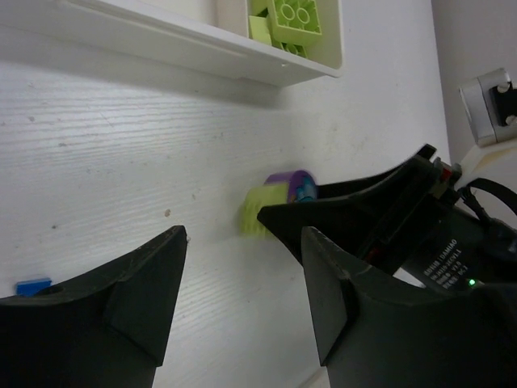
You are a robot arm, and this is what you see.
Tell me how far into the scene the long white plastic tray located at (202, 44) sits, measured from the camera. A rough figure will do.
20 cm
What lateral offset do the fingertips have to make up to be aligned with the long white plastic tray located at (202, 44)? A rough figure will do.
left 3 cm
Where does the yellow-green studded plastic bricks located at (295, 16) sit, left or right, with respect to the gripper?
right
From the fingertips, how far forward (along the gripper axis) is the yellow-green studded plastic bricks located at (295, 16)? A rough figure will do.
19 cm
